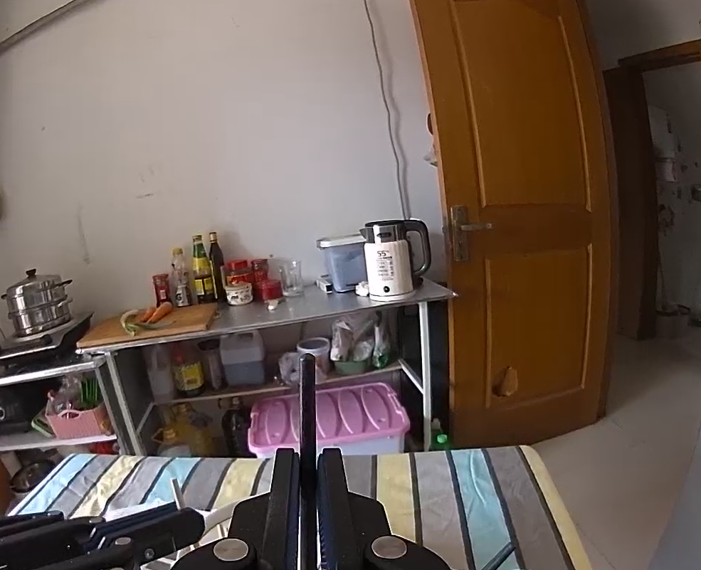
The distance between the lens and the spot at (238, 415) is 164cm.
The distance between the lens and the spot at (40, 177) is 146cm.
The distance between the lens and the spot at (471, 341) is 153cm.
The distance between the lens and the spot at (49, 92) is 141cm.
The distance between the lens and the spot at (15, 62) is 133cm.
